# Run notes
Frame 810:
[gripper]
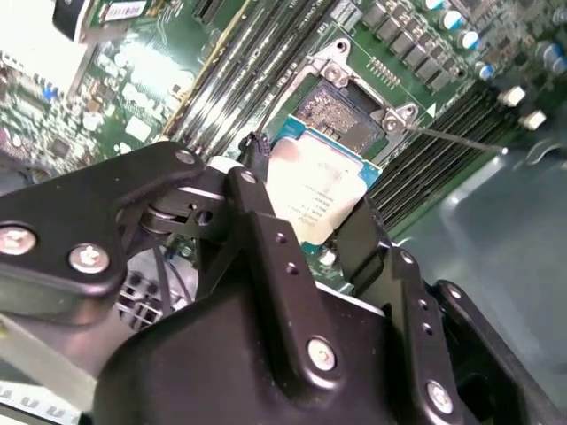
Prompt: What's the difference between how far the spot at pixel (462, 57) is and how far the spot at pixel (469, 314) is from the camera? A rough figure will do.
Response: 8 centimeters

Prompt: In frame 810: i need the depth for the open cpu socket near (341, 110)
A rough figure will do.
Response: 21 centimeters

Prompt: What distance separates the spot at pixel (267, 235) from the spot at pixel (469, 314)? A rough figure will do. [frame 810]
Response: 7 centimeters

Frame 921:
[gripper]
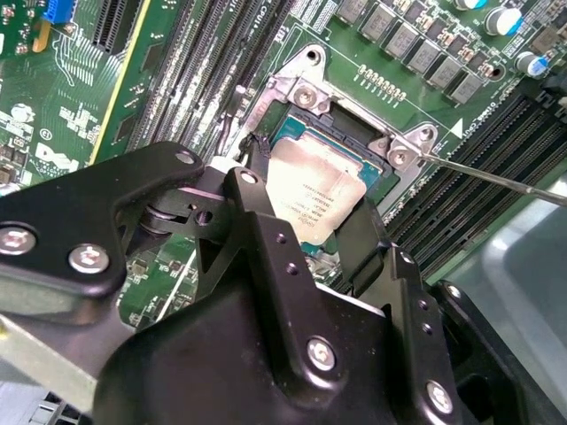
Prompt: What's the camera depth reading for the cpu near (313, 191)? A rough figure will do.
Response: 15 centimeters

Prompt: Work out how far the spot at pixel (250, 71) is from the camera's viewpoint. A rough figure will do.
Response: 13 centimeters

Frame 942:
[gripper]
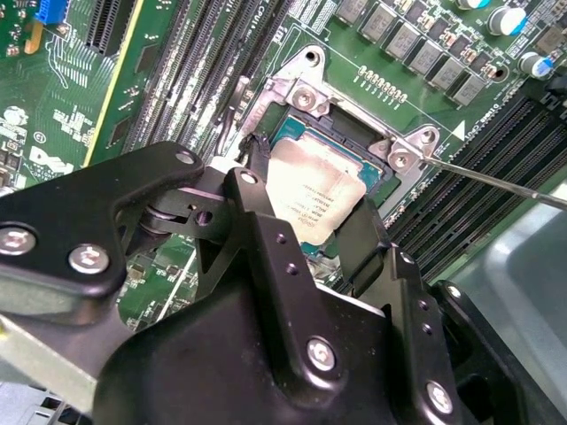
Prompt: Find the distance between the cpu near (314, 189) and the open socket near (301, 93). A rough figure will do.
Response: 4 centimeters

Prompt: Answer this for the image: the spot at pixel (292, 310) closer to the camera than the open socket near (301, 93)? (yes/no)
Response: Yes

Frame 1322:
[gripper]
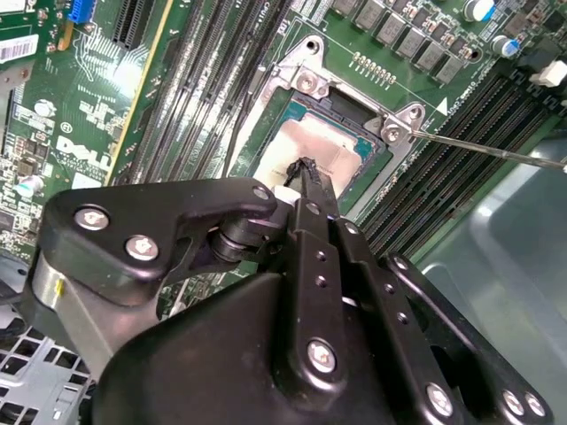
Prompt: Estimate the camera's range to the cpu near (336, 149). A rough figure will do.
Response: 16 centimeters

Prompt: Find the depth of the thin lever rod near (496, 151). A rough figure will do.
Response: 12 centimeters

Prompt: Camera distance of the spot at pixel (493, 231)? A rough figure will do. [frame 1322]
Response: 18 centimeters

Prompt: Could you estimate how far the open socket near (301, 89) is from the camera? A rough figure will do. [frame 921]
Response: 13 centimeters

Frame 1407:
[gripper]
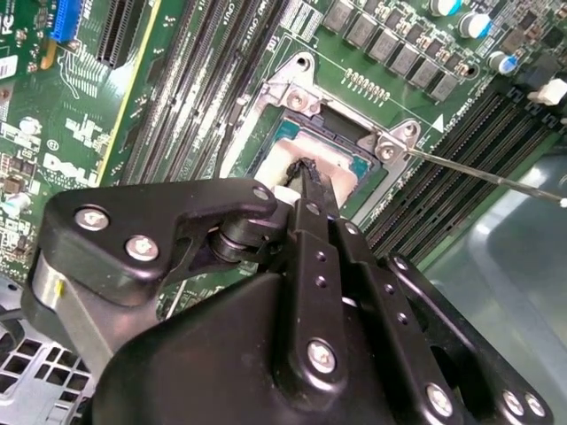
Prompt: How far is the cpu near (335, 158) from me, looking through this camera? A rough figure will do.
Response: 16 centimeters

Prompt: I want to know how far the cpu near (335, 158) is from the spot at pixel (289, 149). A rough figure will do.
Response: 2 centimeters

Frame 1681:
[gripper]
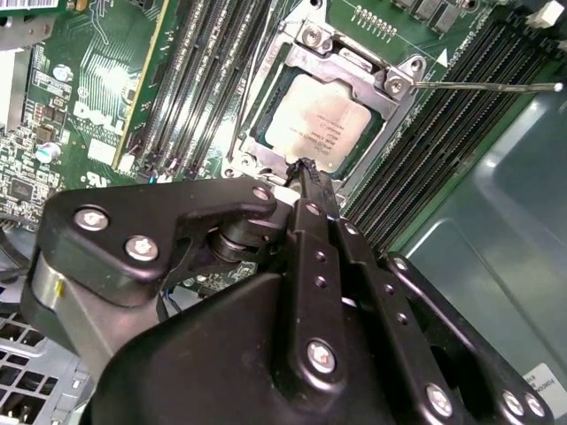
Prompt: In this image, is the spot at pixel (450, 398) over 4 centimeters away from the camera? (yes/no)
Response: Yes

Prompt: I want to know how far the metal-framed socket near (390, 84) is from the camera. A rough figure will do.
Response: 17 centimeters

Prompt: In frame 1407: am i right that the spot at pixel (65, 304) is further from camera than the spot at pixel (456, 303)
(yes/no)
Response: No

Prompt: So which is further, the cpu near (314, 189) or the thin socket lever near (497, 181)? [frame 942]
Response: The cpu

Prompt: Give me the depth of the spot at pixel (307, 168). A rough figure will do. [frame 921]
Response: 15 centimeters

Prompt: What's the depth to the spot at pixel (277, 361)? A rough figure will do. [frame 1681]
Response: 7 centimeters

